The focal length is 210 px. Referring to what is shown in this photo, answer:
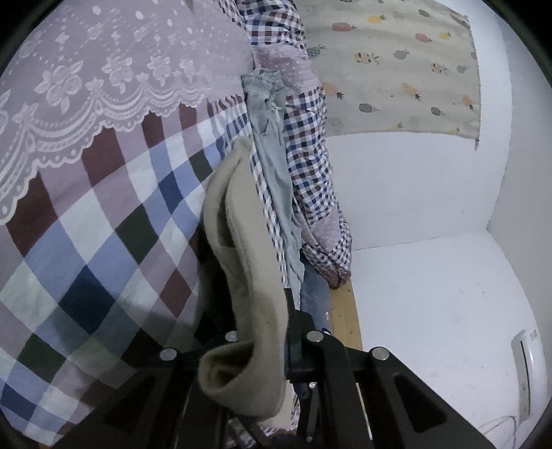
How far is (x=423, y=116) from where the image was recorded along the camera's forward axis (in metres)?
1.018

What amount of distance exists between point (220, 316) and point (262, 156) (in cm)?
41.7

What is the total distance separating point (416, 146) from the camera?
1.182 meters

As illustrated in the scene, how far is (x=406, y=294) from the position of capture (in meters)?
1.414

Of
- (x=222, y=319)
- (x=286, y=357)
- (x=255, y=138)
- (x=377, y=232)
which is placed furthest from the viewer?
(x=377, y=232)

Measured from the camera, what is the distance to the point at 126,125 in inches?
3.33

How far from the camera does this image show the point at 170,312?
122mm

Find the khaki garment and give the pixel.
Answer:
[248,276]

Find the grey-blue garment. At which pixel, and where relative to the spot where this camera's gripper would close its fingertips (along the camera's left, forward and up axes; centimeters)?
[272,165], offset (-0.1, 40.8, 22.8)

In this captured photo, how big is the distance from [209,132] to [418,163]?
1669 millimetres

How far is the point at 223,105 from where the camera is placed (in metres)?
0.260

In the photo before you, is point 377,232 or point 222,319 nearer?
point 222,319

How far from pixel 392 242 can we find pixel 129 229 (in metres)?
2.092

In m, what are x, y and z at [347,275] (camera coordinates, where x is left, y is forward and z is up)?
(-0.522, 1.394, -0.249)

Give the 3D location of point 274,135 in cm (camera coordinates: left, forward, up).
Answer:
(-0.7, 58.9, 31.4)

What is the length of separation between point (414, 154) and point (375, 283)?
1.073 m

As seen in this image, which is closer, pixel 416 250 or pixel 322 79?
pixel 322 79

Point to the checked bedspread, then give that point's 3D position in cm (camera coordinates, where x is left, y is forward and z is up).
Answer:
[103,241], at (8.1, 7.8, -0.1)

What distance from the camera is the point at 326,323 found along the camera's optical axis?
113.6cm

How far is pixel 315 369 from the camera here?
69 millimetres
